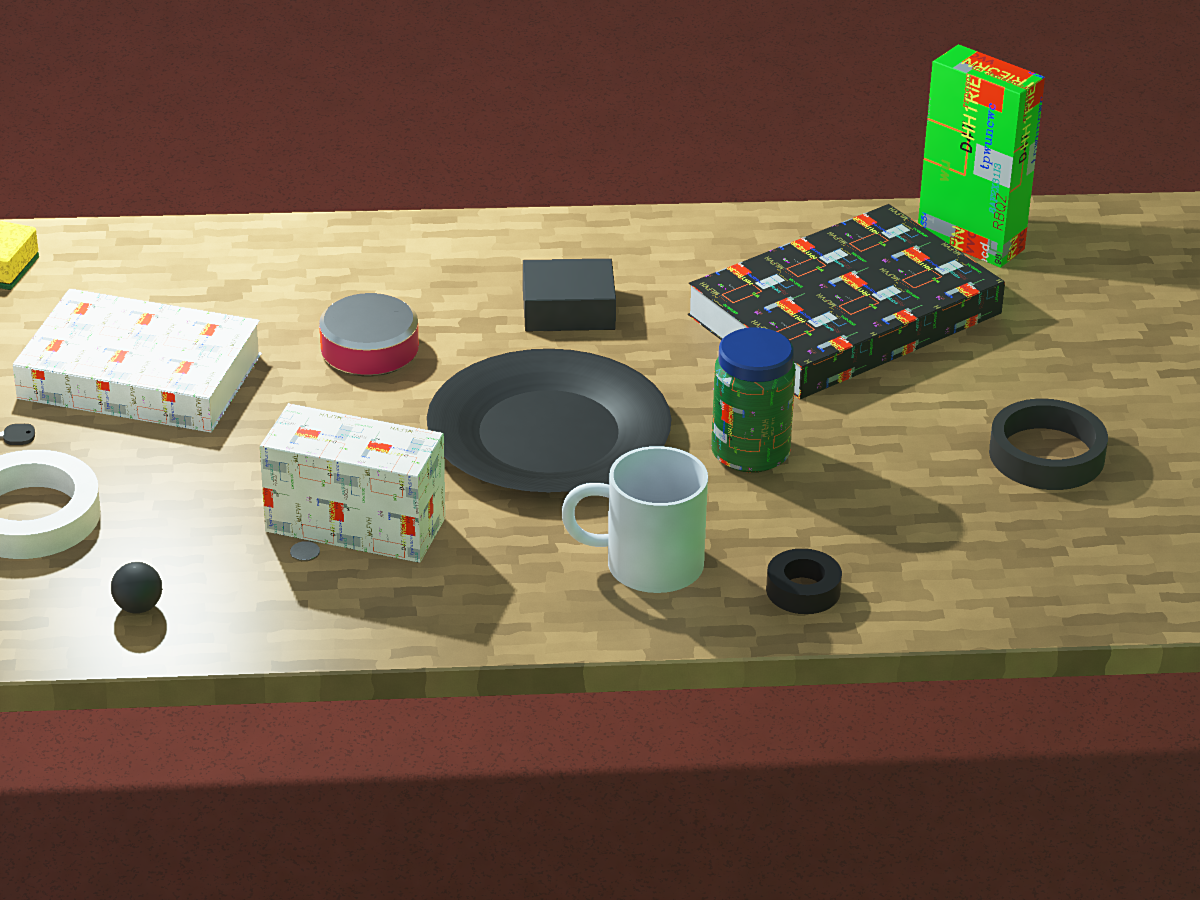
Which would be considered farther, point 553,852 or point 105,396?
point 553,852

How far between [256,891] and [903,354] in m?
0.881

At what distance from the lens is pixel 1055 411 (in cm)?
247.4

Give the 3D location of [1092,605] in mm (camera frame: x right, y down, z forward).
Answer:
(384, 121, 2299)

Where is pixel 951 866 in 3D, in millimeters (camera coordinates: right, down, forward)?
(355, 420, 2979)

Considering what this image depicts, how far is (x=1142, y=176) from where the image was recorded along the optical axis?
160.01 inches

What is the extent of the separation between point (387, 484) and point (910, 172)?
6.277 ft

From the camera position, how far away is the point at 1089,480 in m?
2.426

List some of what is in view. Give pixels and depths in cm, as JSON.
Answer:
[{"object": "book", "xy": [138, 360], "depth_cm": 248.7}, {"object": "coin", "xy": [305, 551], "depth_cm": 233.6}]

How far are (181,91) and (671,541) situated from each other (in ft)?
6.983

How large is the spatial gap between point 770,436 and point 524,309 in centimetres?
30.0

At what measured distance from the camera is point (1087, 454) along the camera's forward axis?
241.7 cm

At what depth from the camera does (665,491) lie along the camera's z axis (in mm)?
2336

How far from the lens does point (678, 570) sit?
229.5cm

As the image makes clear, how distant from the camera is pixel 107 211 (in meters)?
3.954

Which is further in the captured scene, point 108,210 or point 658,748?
point 108,210

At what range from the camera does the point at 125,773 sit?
3.072m

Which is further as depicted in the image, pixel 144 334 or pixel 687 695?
pixel 687 695
